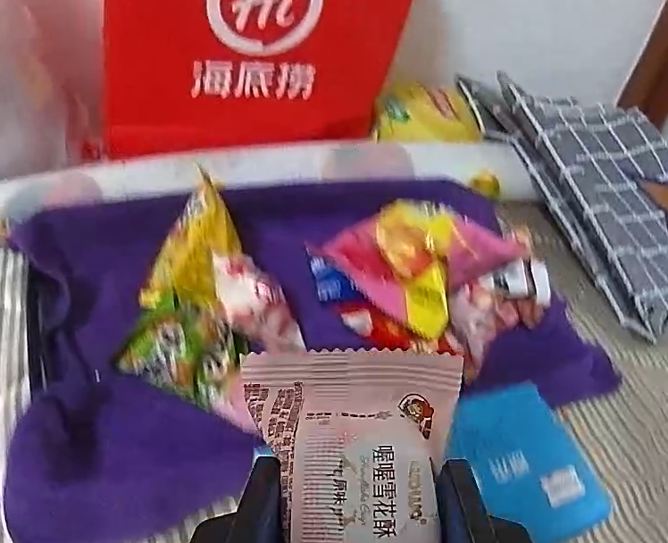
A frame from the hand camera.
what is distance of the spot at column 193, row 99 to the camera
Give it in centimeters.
39.9 cm.
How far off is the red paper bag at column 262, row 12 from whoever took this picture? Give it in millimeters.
366 mm.
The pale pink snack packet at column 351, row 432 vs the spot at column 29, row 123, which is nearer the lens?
The pale pink snack packet at column 351, row 432.
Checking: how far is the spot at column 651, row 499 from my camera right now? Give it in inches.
11.7 in.
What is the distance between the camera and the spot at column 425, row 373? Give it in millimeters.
137 mm.
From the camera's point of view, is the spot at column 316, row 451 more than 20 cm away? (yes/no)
No.
